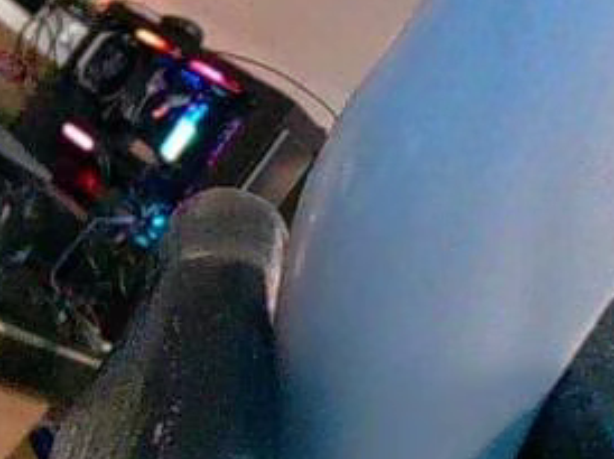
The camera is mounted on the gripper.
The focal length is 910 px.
Question: Measure how far the surface at (314,377) and the surface at (319,222) are from each other. In centimetres, please.
Answer: 1.1cm

Question: Distance of the surface at (319,222) from the lens?
Options: 6.5cm | 3.4cm
Answer: 6.5cm

Question: Tell me how far it is between the surface at (330,386) and the surface at (70,433).
Options: 1.9cm | 4.0cm
Answer: 1.9cm

Question: Now find how far the surface at (368,314) is from the surface at (330,171). In centimetres, please.
Answer: 1.1cm

Question: How far off is the surface at (330,171) from whoever took this picture?
Options: 6.5cm | 10.5cm | 16.9cm | 27.3cm
Answer: 6.5cm

